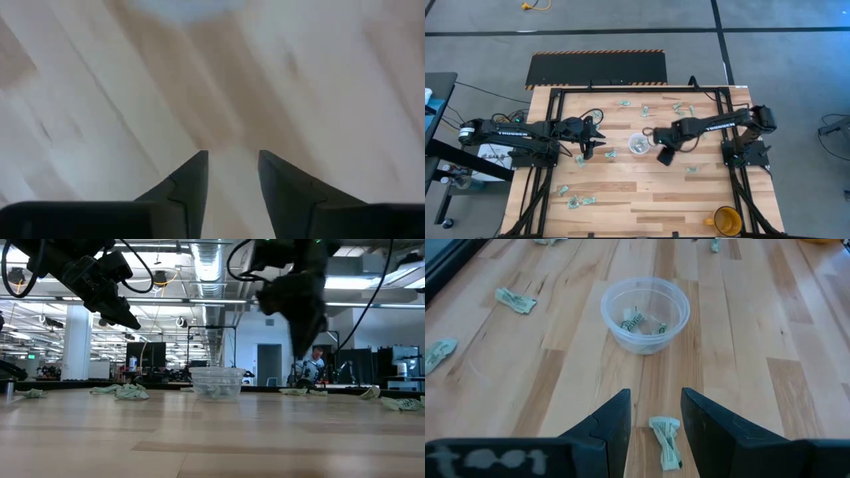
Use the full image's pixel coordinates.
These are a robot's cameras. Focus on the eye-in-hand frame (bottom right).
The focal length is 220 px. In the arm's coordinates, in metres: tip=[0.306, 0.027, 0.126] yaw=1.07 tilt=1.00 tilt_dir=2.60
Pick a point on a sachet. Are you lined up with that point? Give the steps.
Sachet: pixel (666, 441)
Where the gripper would land if it went straight down: (642, 459)
Gap right in the picture ≈ 0.024 m
Gap up in the picture ≈ 0.016 m
Picture right, in the arm's axes = (cos(yaw), sin(yaw)) = (cos(1.07), sin(1.07)) = (0.480, 0.877)
Picture up, in the arm's axes = (-sin(yaw), cos(yaw)) = (-0.877, 0.480)
Move = gap right · picture right + gap up · picture up = 0.024 · (0.480, 0.877) + 0.016 · (-0.877, 0.480) = (-0.003, 0.029) m
New position = tip + move = (0.306, 0.027) + (-0.003, 0.029) = (0.303, 0.056) m
Length of the move = √((-0.003)² + 0.029²) = 0.029 m
Lined up (within 0.02 m)? 0.029 ≥ 0.02, so no
